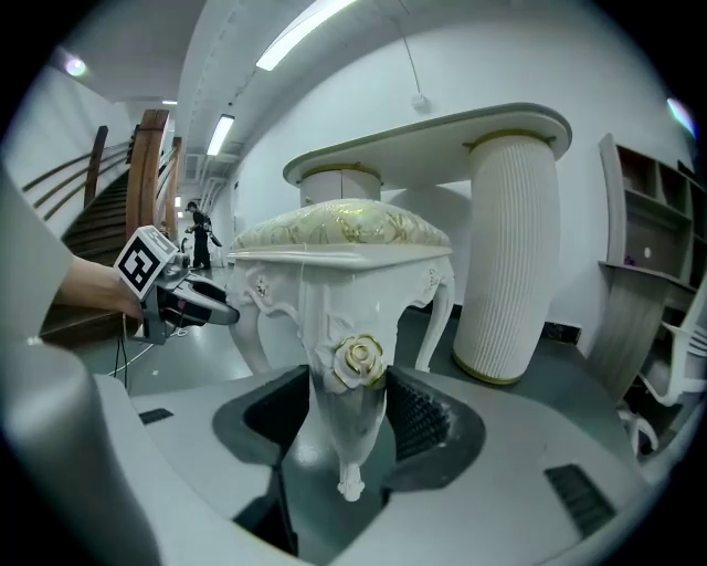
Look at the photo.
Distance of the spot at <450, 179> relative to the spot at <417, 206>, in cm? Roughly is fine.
24cm
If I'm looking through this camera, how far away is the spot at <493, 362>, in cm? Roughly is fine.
36cm
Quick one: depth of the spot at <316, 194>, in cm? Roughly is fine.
62cm
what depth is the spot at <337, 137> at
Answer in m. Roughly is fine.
1.07m
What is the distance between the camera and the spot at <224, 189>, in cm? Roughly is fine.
332cm
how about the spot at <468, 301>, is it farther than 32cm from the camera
yes
